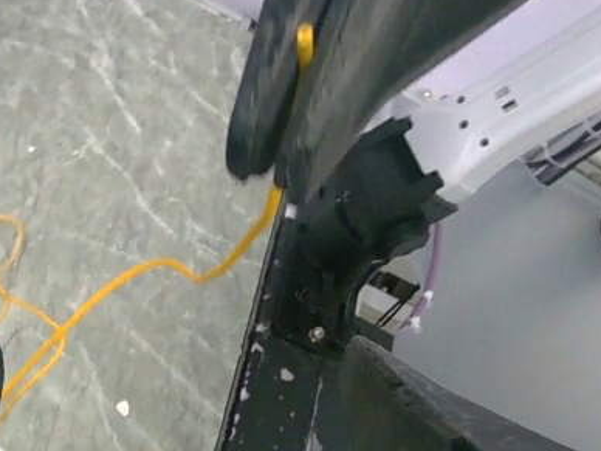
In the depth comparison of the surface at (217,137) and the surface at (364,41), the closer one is the surface at (364,41).
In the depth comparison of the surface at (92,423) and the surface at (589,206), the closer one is the surface at (92,423).
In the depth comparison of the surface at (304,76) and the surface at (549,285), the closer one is the surface at (304,76).
